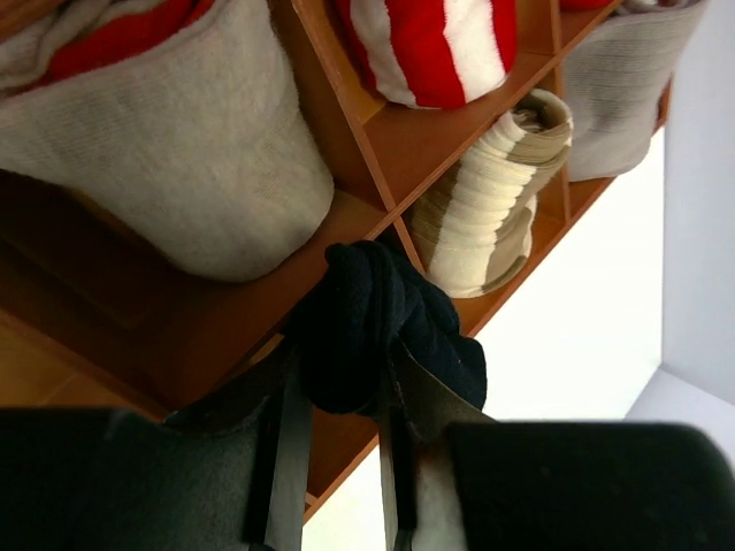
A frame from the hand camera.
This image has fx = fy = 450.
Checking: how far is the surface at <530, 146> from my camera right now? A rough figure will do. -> 14 centimeters.
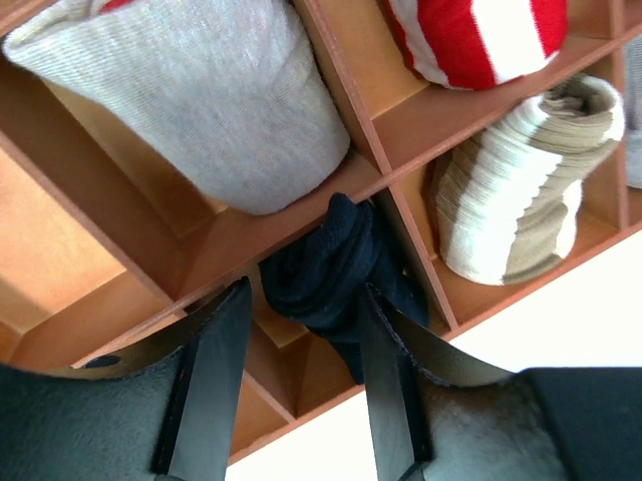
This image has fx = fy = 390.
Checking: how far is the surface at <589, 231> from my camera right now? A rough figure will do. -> 16 centimeters.
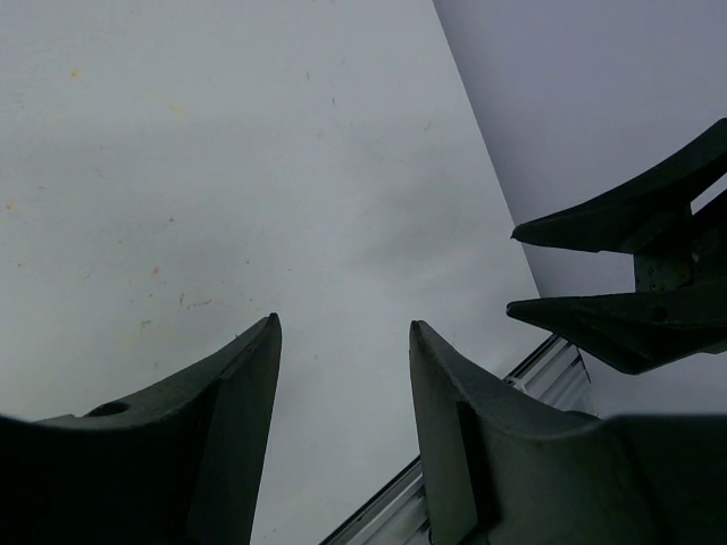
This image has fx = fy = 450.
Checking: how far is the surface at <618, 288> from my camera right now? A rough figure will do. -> 62 centimeters.
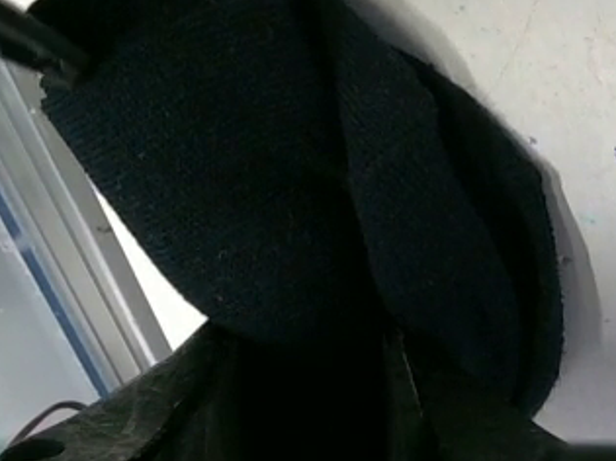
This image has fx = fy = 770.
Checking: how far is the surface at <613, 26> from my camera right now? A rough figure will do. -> 9 centimeters.
